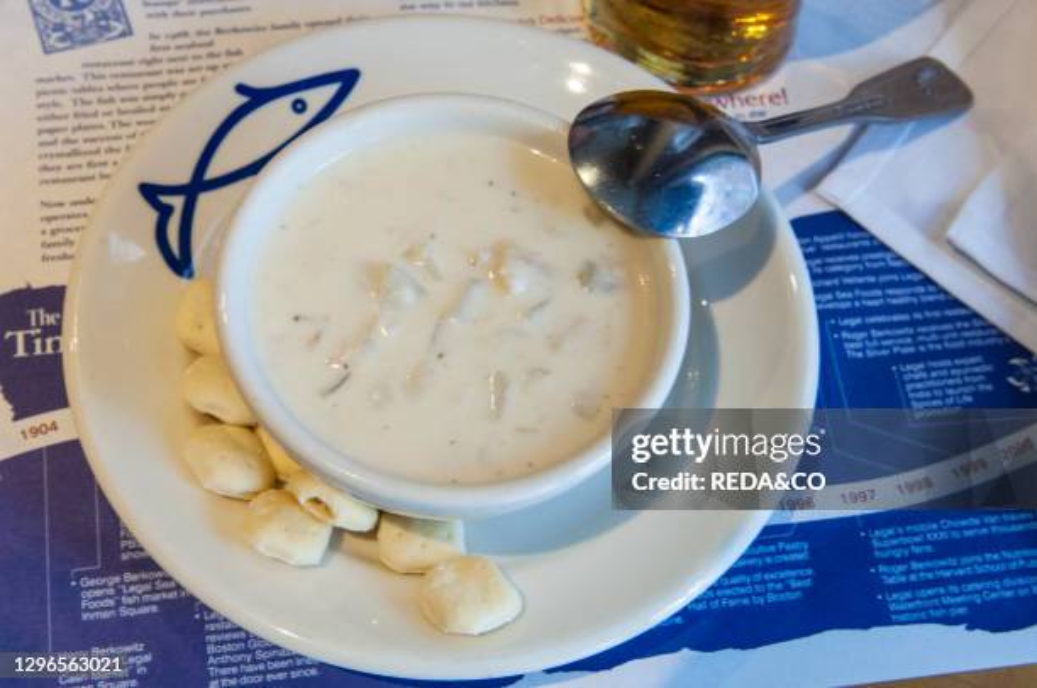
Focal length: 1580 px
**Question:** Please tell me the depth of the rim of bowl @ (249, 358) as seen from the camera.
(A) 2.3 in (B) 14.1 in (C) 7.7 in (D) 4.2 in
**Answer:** B

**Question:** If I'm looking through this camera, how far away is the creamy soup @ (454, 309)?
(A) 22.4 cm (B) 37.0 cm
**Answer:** B

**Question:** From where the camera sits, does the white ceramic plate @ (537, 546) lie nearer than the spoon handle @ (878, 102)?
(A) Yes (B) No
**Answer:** A

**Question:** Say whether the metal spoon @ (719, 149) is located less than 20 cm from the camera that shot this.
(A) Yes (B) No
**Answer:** B

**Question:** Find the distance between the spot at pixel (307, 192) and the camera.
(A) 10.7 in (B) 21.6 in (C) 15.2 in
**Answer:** C

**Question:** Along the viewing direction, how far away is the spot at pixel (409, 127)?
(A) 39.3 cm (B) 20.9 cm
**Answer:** A

